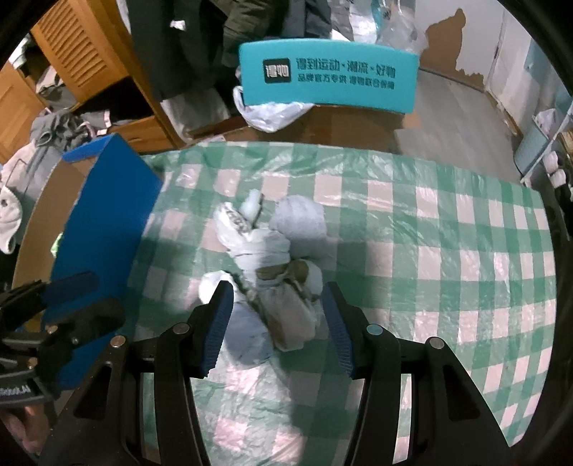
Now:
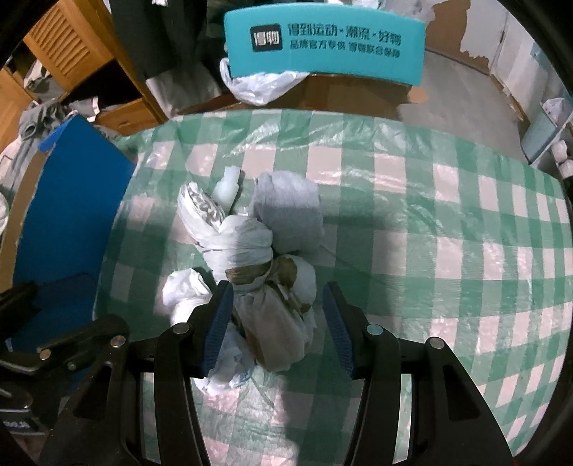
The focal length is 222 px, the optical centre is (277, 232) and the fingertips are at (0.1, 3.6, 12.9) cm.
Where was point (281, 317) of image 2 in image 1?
[296, 305]
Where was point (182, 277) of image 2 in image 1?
[215, 277]
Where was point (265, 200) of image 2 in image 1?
[285, 217]
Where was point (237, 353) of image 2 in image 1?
[265, 331]
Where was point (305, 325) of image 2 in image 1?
[315, 312]
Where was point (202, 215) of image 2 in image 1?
[236, 227]
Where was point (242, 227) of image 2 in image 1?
[268, 237]
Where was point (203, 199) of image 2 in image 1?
[236, 215]
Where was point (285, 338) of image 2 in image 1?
[300, 321]
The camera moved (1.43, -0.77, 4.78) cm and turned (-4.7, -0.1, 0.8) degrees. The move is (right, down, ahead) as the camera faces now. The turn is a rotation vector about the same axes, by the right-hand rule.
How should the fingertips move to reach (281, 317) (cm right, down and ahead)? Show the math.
In image 1: (296, 305)
Lens distortion: small
Corrected for the turn = (296, 305) rotated by (4.7, 0.1, -0.8) degrees = (297, 285)
Shift in y = 285 - 317 = -32 px
Pixels from centre = 285 - 232 = 53 px
Depth = (focal length * move down - pixels from centre * move ahead) / shift = (222 * (-0.77) - 53 * 4.78) / (-32) = (-170.94 - 253.34) / (-32) = -424.28 / (-32) = 13.3 cm
Right of the camera: about 0.2 cm
Down from the camera: about 5.4 cm
Offset = (right, down, depth) - fingertips = (0.2, 5.4, 13.3) - (0.1, 3.6, 12.9) = (0.1, 1.8, 0.4) cm
Would the fingertips close on that exact spot? maybe
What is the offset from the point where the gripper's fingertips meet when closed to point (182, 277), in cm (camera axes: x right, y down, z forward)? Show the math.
In image 1: (215, 277)
Lens distortion: too large to triangulate
Depth by eye: about 15.0 cm
Right of the camera: about -7.0 cm
Down from the camera: about 3.4 cm
Offset = (right, down, depth) - fingertips = (-7.0, 3.4, 15.0) - (0.1, 3.6, 12.9) = (-7.1, -0.2, 2.1) cm
Would the fingertips close on that exact spot? no
